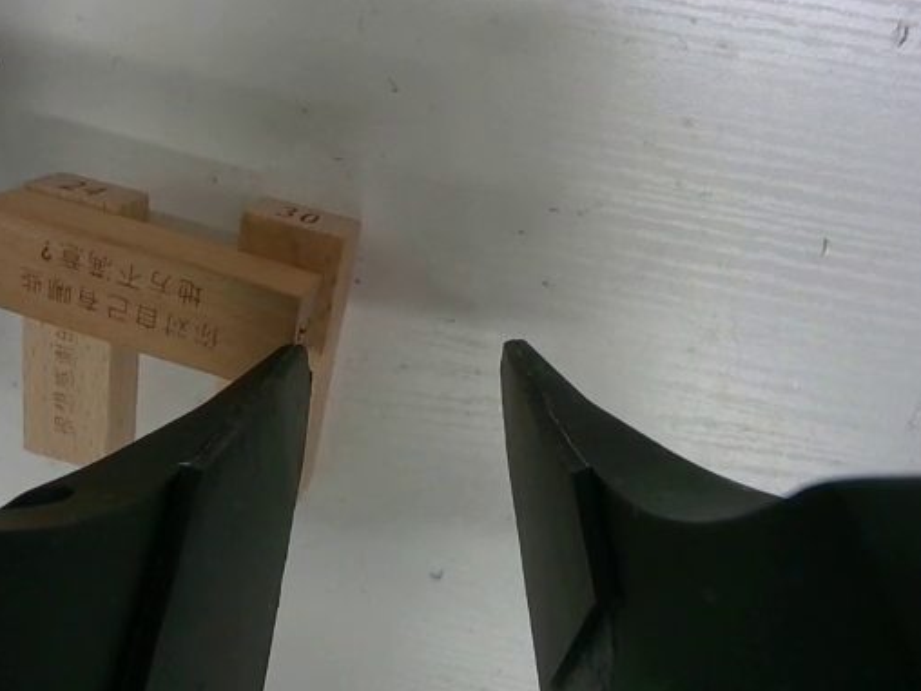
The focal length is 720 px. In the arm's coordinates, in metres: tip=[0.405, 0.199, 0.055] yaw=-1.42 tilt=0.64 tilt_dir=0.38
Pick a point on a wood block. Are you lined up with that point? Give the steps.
Wood block: pixel (82, 378)
Spot straight below the gripper: (426, 318)
Error right in the image: about -0.085 m
Error up in the image: about -0.014 m
Image right, in the arm's axes = (cos(yaw), sin(yaw)) = (cos(-1.42), sin(-1.42)) = (0.150, -0.989)
Image up, in the arm's axes = (-sin(yaw), cos(yaw)) = (0.989, 0.150)
Move = error right * image right + error up * image up = -0.085 * (0.150, -0.989) + (-0.014) * (0.989, 0.150) = (-0.027, 0.082) m
Goal = tip + move = (0.405, 0.199) + (-0.027, 0.082) = (0.378, 0.281) m
Distance to move = sqrt((-0.027)^2 + 0.082^2) = 0.086 m
Lined up (within 0.02 m)? 0.086 >= 0.02, so no
